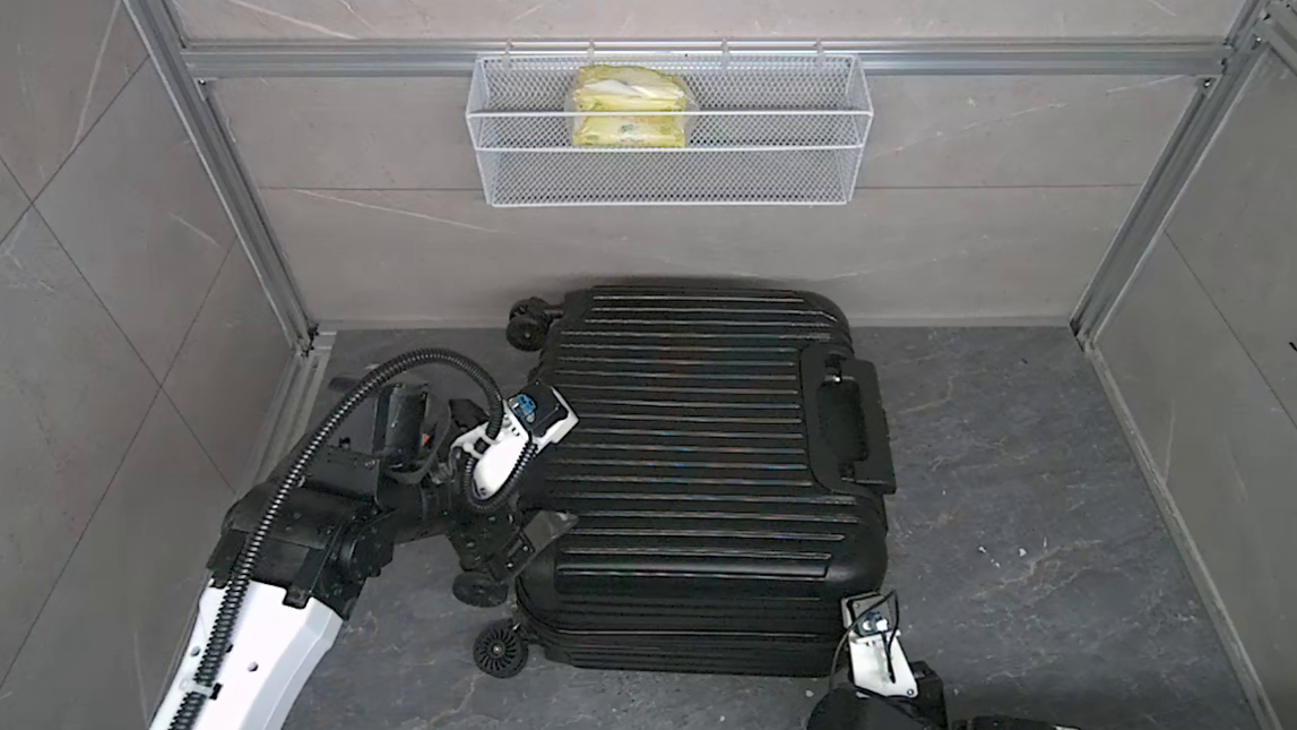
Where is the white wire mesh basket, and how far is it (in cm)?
(589, 130), 88.1 cm
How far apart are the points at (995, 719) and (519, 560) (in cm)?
36.7
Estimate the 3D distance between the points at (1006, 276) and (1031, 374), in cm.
14.6
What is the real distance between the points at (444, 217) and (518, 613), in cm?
56.2
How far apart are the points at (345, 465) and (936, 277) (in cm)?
93.4
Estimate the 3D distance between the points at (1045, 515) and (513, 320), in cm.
70.1
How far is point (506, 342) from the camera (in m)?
0.996
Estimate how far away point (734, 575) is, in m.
0.745
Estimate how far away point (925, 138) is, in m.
1.029
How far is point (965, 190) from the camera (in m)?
1.085
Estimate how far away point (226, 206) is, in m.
1.065
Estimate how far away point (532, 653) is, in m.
0.908
